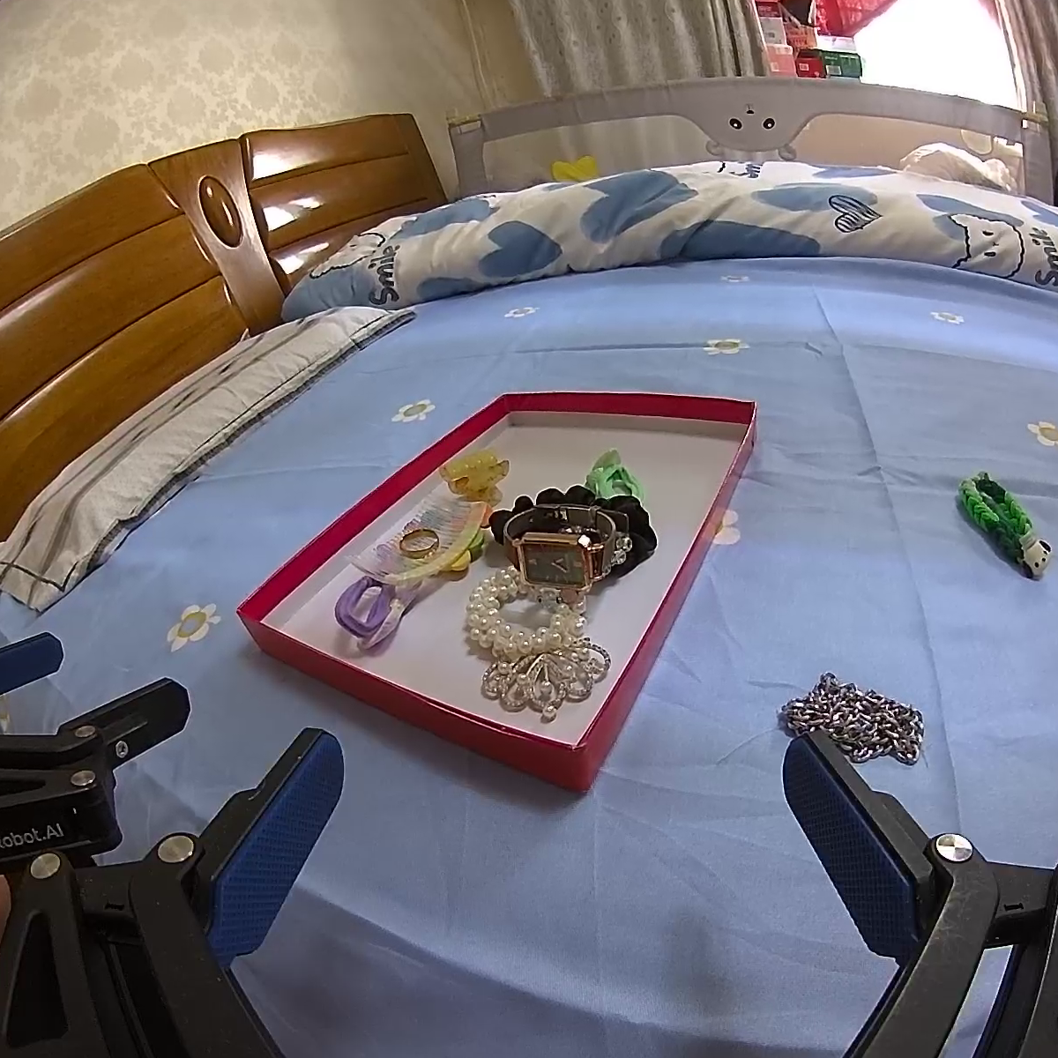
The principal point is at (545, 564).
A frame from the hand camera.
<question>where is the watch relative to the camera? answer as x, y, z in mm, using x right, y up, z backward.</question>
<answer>(0, 13, -231)</answer>
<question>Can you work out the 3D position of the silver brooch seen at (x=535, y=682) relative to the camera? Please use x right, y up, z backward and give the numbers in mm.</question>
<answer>(-10, -43, -219)</answer>
